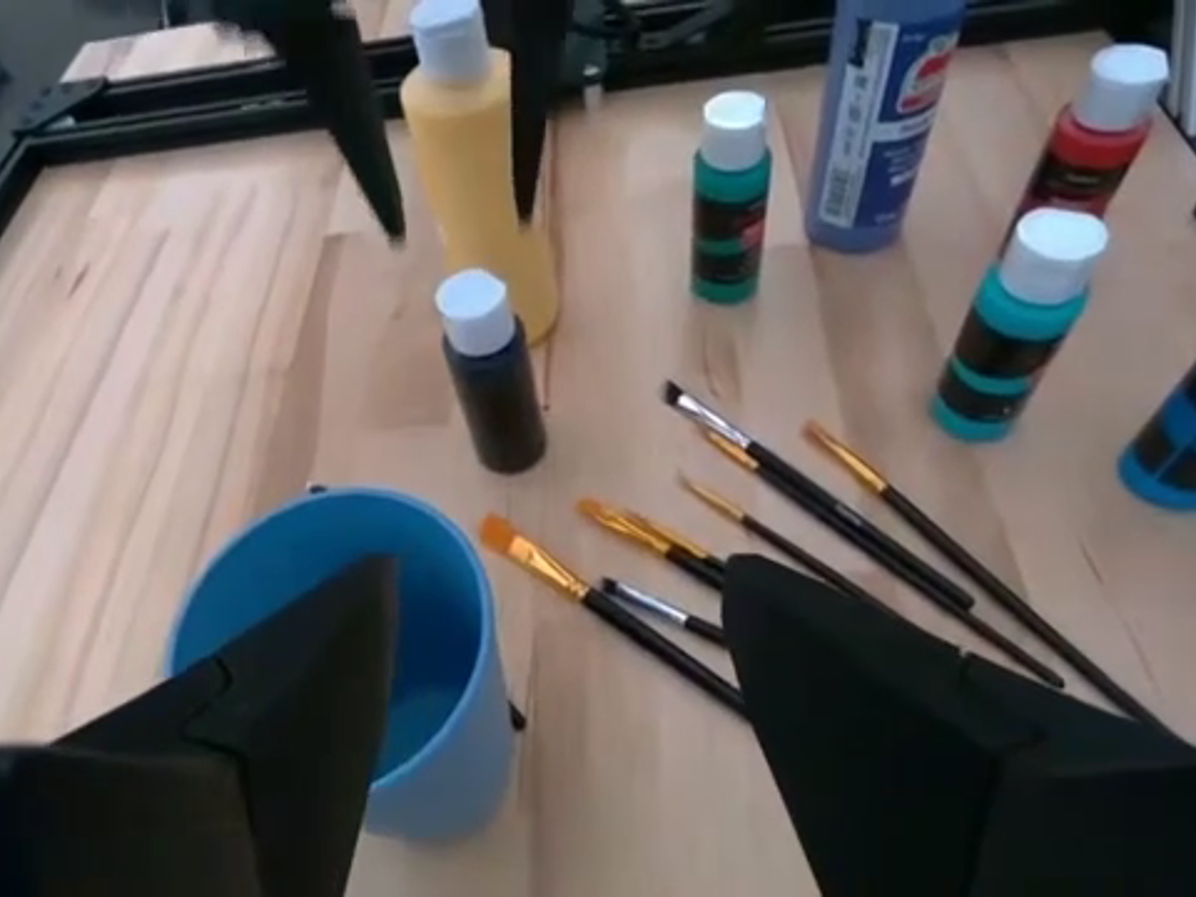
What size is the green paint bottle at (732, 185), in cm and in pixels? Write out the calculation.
Real size ≈ 9.9 cm
Edge pixels: (732, 93), (732, 302)
Size in pixels = 302 - 93 = 209 px
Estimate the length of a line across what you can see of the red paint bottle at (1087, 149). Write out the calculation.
Real size ≈ 3.3 cm
Edge pixels: (1053, 130), (1124, 171)
Size in pixels = √((1124 - 1053)² + (171 - 130)²) = 82 px
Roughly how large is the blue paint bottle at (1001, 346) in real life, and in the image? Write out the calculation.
Real size ≈ 9.9 cm
Edge pixels: (949, 433), (1083, 213)
Size in pixels = √((1083 - 949)² + (433 - 213)²) = 258 px
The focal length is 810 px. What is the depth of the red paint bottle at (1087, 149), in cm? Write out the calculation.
Distance = focal length × real size / size in pixels = 810 × 3.3 / 82 = 32.6 cm
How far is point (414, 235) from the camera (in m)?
0.478
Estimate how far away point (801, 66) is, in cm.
50.9
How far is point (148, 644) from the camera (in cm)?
35.1
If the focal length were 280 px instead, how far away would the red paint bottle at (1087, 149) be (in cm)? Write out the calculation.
Distance = focal length × real size / size in pixels = 280 × 3.3 / 82 = 11.3 cm
